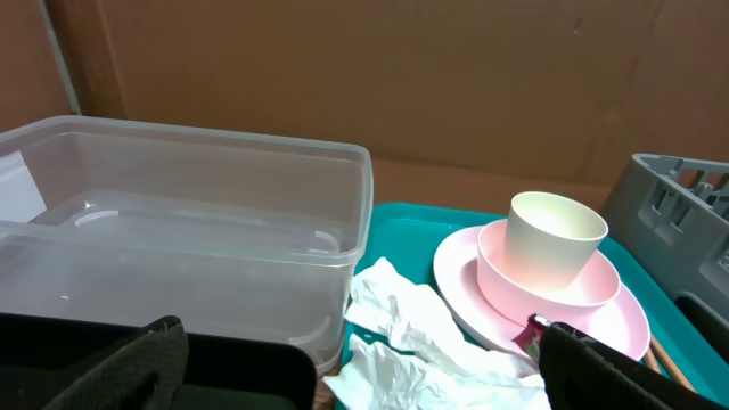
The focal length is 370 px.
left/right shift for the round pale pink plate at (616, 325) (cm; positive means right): 22
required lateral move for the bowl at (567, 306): right
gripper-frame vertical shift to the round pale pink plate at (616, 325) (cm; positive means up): -16
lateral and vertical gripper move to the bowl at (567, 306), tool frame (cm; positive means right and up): 15, -12
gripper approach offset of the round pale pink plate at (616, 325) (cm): 17
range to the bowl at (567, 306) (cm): 28
